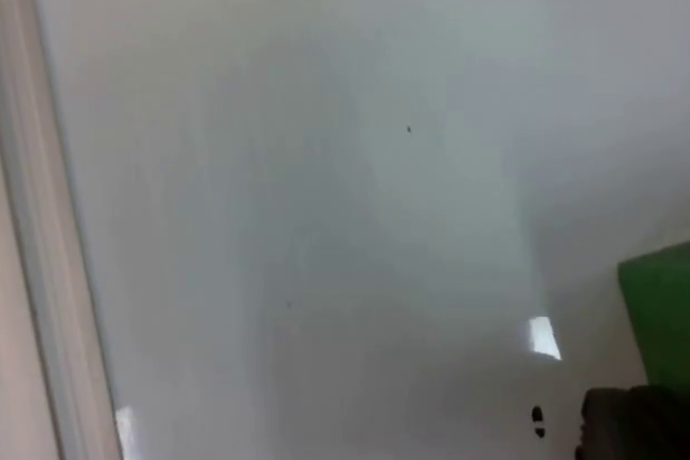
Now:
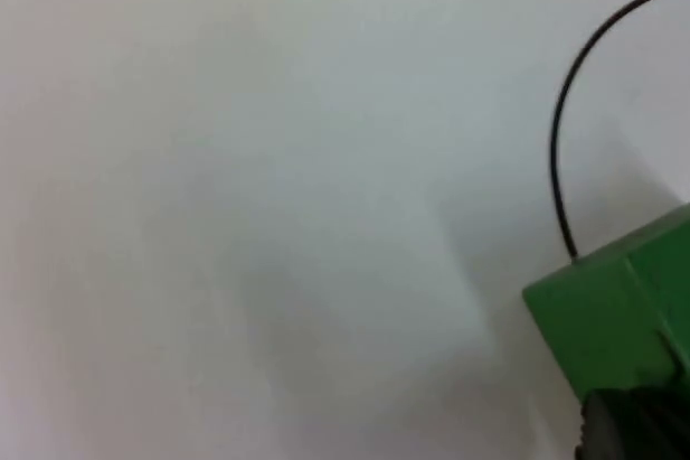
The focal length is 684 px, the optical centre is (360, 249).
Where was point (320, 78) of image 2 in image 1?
out of view
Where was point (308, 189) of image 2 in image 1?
out of view
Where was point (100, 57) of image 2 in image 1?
out of view
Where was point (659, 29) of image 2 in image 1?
out of view
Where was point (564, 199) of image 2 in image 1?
out of view
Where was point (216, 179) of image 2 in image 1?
out of view
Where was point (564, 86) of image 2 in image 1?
out of view
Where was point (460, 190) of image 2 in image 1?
out of view
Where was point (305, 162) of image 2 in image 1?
out of view
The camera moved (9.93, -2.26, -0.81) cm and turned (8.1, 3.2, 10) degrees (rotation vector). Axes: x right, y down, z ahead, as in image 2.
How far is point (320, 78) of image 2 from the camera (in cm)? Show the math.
In image 1: out of view, so can't triangulate
Estimated depth ~ 17.3 cm
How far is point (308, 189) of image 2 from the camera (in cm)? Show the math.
In image 1: out of view, so can't triangulate
Estimated depth ~ 16.6 cm
